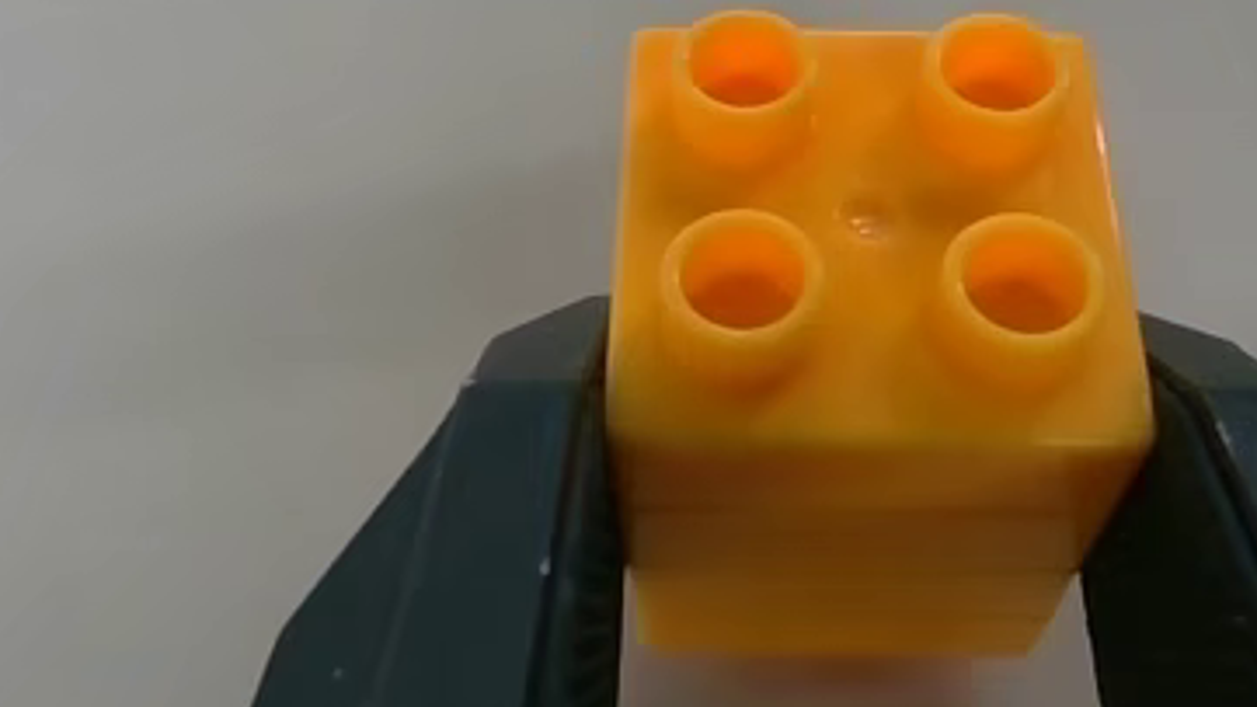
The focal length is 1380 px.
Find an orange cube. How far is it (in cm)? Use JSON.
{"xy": [882, 384], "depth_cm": 8.0}
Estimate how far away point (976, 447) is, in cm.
7.8
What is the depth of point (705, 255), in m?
0.081
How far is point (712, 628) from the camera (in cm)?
9.7
